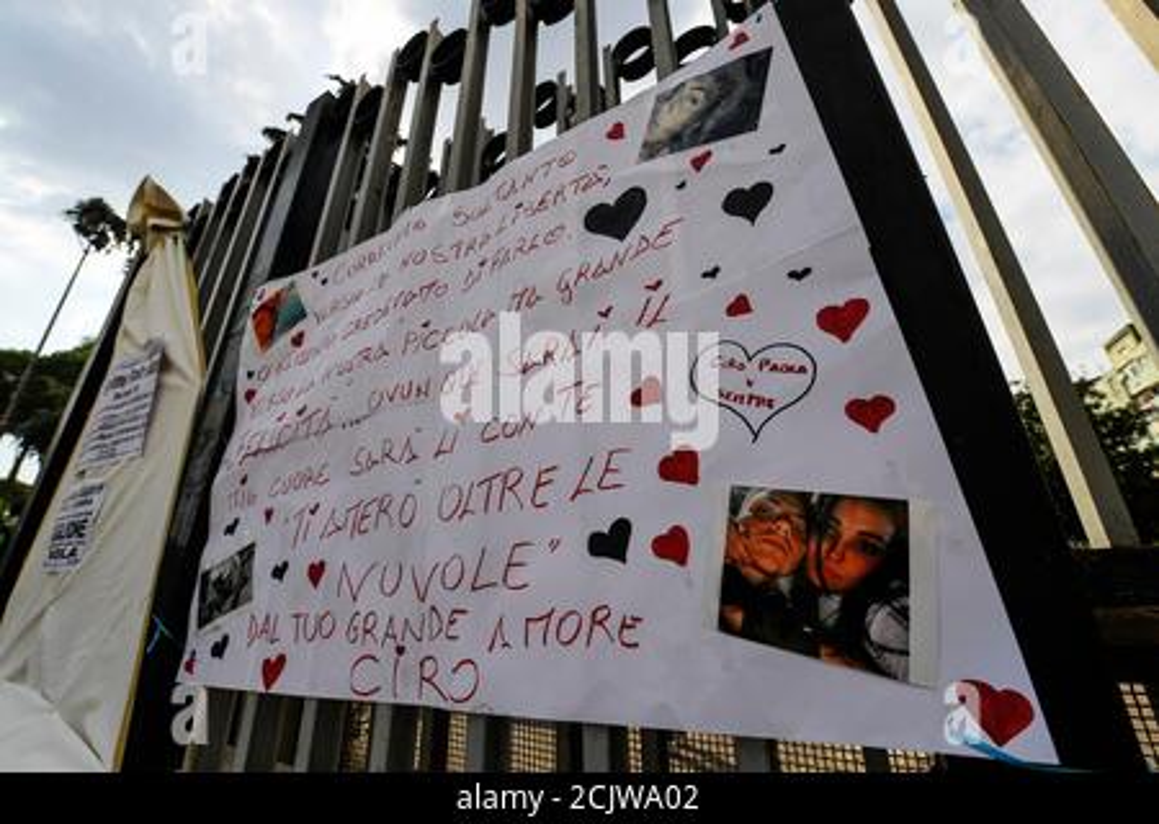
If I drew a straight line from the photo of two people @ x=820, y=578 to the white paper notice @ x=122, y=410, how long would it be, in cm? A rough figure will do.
144 centimetres.

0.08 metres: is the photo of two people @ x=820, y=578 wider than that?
Yes.

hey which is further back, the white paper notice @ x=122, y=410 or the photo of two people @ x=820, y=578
The white paper notice.

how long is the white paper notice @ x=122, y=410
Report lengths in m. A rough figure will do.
0.30 metres.

